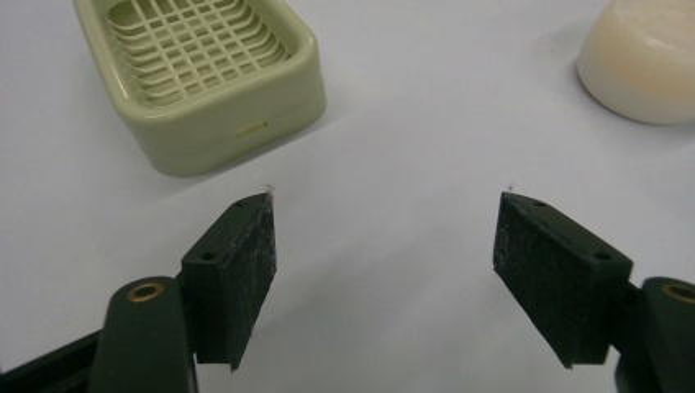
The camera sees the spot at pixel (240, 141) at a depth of 6.0 in.
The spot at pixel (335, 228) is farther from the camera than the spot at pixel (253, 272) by 2.3 in.
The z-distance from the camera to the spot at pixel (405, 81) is 7.2 in.
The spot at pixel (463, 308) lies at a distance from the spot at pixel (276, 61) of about 5.3 in.
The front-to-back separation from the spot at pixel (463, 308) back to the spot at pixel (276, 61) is 1.8 in.
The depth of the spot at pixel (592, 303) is 2.6 in.
